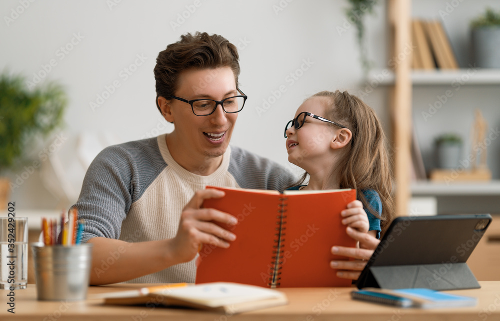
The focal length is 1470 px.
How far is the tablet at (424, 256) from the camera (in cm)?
317.3
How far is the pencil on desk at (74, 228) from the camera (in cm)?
309.1
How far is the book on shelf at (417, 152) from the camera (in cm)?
573.5
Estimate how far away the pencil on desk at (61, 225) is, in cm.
306.8
